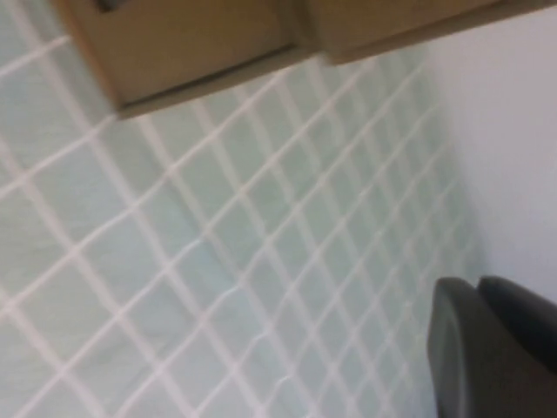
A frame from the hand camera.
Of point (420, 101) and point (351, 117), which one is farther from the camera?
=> point (420, 101)
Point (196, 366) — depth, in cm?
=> 35.8
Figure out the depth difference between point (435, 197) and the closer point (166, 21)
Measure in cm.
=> 37.9
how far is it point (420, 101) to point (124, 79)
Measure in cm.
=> 39.6
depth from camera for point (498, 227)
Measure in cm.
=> 65.6
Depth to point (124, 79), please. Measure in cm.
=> 27.9
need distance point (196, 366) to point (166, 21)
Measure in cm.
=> 22.5
